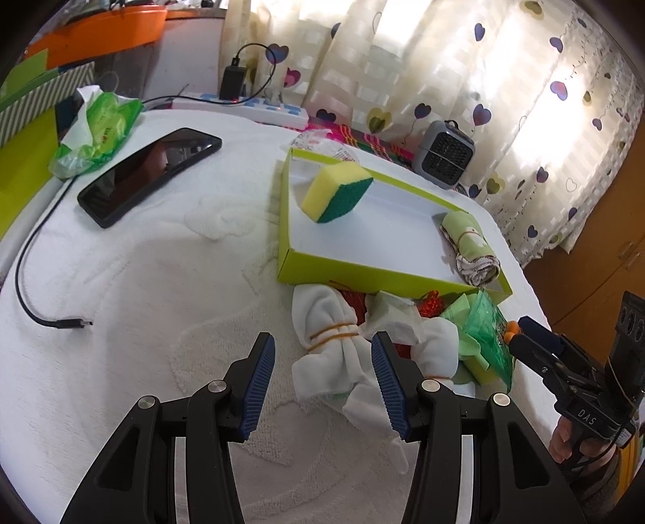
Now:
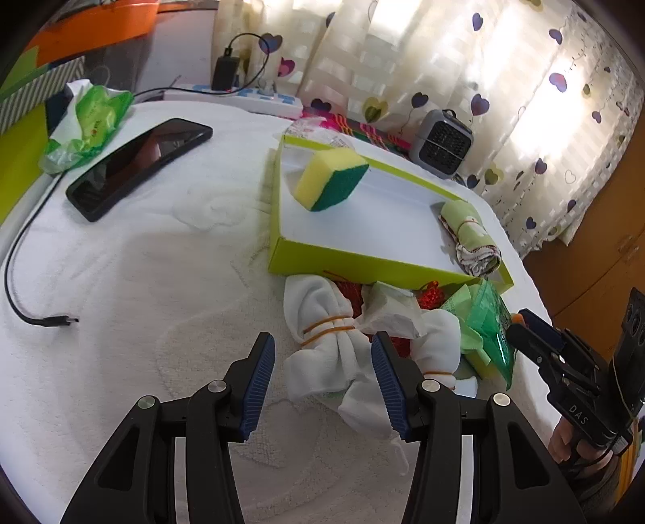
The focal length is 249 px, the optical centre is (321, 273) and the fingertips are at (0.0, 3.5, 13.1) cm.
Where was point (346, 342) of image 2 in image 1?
[350, 347]
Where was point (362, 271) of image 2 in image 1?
[366, 281]
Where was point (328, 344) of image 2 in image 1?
[333, 349]
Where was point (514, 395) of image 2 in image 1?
[514, 397]
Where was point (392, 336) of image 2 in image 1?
[394, 342]
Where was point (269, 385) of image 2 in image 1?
[271, 386]
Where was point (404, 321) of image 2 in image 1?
[404, 328]
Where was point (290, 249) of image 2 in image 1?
[298, 260]
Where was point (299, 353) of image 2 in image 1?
[306, 358]
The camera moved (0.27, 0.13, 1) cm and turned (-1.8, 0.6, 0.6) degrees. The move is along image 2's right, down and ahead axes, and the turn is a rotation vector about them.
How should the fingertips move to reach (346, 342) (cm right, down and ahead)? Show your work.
Same point in image 1: (350, 347)
Lens distortion: small
Without the rotation = (350, 347) rotated by (1.8, -0.6, -0.6) degrees = (348, 338)
Shift in y = 338 - 342 = -4 px, too small to triangulate
Estimated depth ≈ 12.8 cm
Right of the camera ≈ 1.3 cm
Down from the camera ≈ 3.7 cm
From the fingertips = (right, down, depth) - fingertips = (1.3, 3.7, 12.8) - (0.0, 3.5, 13.1) = (1.3, 0.2, -0.3) cm
Between the fingers? yes
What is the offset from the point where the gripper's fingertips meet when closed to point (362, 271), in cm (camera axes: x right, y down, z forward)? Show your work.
Same point in image 1: (366, 281)
Lens distortion: small
Without the rotation = (366, 281) rotated by (1.8, -0.6, -0.6) degrees = (363, 273)
Shift in y = 273 - 271 = 2 px, too small to triangulate
Estimated depth ≈ 17.7 cm
Right of the camera = (x - centre x) × depth / focal length = (362 - 321) × 17.7 / 249 = 2.9 cm
Down from the camera = (y - centre y) × depth / focal length = (271 - 273) × 17.7 / 249 = -0.1 cm
From the fingertips = (right, down, depth) - fingertips = (2.9, -0.1, 17.7) - (0.0, 3.5, 13.1) = (2.9, -3.6, 4.6) cm
Between the fingers? no
